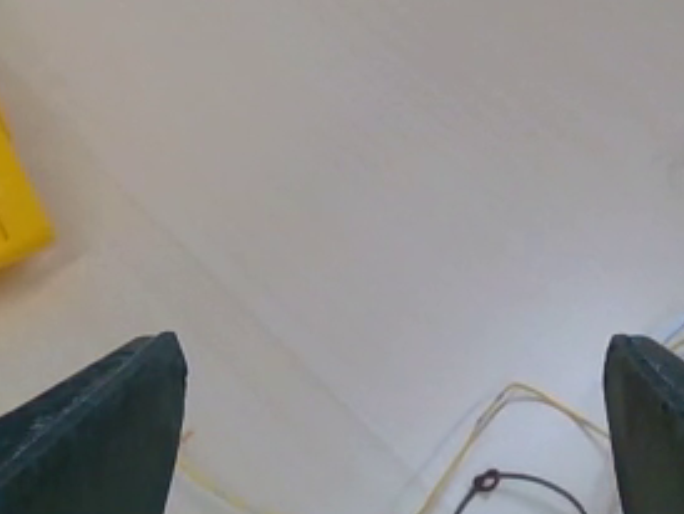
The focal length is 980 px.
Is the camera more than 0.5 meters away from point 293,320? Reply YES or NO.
NO

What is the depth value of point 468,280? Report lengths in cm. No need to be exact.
about 40 centimeters

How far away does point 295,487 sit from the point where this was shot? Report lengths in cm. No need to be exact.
about 36 centimeters

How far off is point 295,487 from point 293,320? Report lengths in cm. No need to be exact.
about 7 centimeters

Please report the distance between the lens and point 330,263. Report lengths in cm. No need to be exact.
about 40 centimeters

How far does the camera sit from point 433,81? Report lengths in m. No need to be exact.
about 0.45 meters

